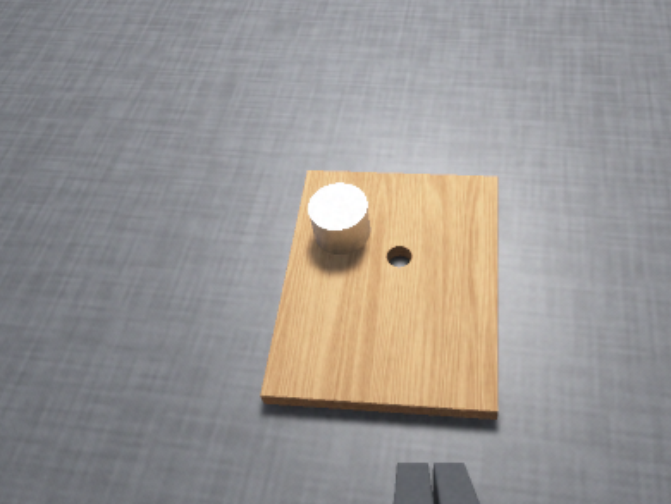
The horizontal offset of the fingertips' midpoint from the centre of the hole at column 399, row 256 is 21.7 cm.
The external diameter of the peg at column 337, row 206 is 3.8 cm.
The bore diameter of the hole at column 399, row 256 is 1.7 cm.
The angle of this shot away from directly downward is 35°.
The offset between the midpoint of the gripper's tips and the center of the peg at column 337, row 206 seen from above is 24.4 cm.
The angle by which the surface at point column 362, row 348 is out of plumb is 90°.
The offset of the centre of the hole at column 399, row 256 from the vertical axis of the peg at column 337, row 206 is 4.4 cm.
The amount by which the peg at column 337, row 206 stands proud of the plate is 2.8 cm.
